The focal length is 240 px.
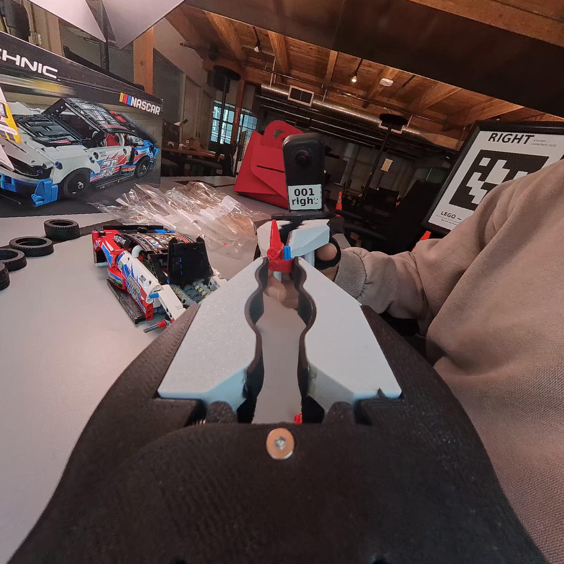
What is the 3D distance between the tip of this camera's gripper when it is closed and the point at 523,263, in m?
0.267

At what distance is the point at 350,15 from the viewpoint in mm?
3100

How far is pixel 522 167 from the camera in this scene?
1.914 ft

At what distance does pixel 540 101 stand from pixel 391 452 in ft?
17.824

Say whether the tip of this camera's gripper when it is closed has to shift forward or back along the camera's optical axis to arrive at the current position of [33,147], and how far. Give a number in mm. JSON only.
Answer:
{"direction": "forward", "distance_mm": 244}

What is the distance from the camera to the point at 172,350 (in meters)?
0.076

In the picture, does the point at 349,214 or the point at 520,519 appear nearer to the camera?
the point at 520,519

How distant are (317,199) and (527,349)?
243 mm

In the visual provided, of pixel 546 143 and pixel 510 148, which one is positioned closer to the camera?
pixel 546 143

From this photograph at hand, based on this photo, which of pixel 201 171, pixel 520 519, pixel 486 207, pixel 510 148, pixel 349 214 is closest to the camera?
pixel 520 519

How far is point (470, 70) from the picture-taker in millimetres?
3247

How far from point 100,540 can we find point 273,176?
3.404ft

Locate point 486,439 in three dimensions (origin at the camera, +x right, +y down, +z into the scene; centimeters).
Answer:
(17.5, 13.5, 20.2)

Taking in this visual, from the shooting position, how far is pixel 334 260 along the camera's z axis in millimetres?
225

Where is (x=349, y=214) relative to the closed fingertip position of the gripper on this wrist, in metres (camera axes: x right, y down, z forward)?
(0.438, -0.423, 1.391)

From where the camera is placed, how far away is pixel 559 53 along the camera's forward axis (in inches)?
111.36

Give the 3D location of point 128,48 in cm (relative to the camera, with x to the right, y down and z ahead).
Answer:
(-228.3, -346.0, 351.3)

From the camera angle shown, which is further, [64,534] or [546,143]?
[546,143]

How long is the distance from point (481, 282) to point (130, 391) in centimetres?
35.2

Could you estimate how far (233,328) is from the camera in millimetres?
84

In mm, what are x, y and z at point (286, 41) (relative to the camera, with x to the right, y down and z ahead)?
(85, -4832, 4749)

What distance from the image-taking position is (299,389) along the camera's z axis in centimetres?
24.6

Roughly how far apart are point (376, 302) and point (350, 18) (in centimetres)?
454.9

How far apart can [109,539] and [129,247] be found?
33.6cm

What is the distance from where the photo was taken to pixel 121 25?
446mm

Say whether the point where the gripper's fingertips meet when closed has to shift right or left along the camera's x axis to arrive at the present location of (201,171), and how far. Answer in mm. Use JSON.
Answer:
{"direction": "left", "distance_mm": 486}

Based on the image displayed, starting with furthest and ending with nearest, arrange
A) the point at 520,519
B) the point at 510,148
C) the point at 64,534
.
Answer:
the point at 510,148 > the point at 520,519 > the point at 64,534
